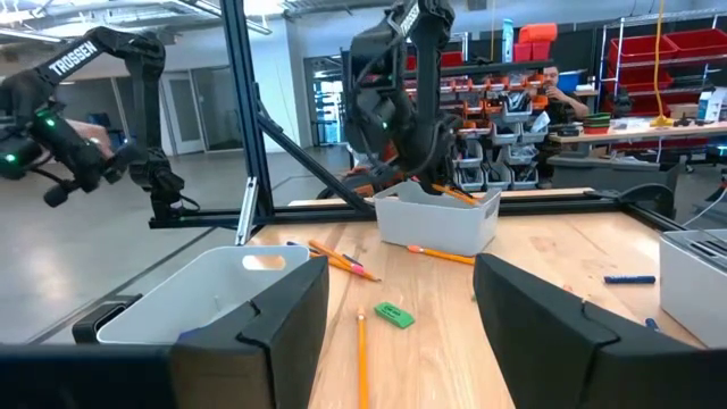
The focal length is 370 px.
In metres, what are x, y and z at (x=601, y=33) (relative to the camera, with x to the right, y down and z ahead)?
(2.306, -1.686, 3.545)

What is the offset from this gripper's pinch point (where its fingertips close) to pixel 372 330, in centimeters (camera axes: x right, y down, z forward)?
(-0.3, 12.0, 29.9)

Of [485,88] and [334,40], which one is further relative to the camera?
[334,40]

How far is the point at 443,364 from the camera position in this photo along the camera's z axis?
1.144ft

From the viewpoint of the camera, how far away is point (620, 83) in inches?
139.17

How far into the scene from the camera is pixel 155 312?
14.57 inches

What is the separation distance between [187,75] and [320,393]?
537.7 centimetres

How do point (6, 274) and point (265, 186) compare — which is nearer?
point (265, 186)

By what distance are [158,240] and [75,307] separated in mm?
1067

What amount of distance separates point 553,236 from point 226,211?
68.0cm

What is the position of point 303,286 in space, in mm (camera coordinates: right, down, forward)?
(-14, 18, 81)

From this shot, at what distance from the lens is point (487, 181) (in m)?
2.263

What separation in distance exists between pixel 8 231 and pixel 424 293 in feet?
16.692

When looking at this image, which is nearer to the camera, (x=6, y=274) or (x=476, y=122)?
(x=476, y=122)

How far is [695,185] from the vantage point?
3.251 metres

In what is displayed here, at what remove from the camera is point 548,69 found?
2.107 meters

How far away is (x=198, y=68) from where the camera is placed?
4.797 metres

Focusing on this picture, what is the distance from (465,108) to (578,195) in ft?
4.948

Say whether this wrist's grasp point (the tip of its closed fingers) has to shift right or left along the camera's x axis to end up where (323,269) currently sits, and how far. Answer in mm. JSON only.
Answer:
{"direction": "left", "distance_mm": 21}

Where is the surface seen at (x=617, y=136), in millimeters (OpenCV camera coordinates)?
(1473, -403, 2123)

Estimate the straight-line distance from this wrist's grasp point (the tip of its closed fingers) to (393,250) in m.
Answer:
0.507

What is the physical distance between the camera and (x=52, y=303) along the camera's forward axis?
7.483ft

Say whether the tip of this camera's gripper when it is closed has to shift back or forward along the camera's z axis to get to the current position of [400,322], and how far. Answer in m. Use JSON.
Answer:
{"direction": "forward", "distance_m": 0.301}

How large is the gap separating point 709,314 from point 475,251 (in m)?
0.297

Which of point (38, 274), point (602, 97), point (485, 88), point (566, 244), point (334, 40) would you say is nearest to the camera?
point (566, 244)

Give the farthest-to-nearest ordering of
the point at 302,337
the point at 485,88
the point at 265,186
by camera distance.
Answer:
1. the point at 485,88
2. the point at 265,186
3. the point at 302,337

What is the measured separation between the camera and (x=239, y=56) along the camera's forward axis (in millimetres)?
699
